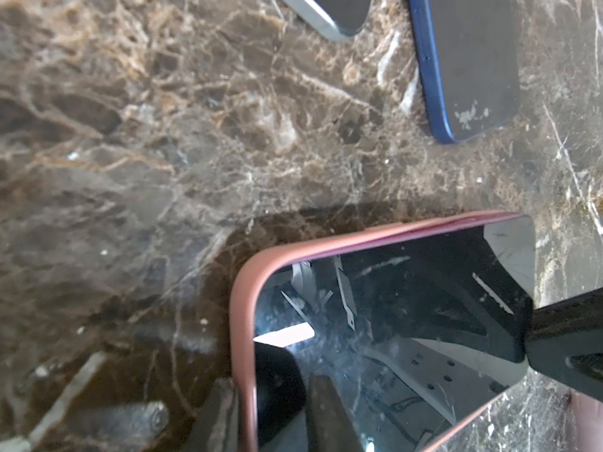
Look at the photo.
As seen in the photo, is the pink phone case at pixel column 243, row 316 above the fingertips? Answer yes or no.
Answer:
Yes.
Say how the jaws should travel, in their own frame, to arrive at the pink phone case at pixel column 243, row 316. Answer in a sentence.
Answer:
The gripper should go 0.6 cm left, 2.2 cm up and 0.6 cm forward.
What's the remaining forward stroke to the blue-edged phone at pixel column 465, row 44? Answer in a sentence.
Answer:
The forward distance from the fingertips along the approach axis to the blue-edged phone at pixel column 465, row 44 is 10.3 cm.
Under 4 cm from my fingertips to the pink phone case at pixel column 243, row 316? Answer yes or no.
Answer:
Yes.
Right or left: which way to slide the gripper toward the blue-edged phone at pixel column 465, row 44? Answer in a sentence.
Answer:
In this image, the blue-edged phone at pixel column 465, row 44 sits on the gripper's right.
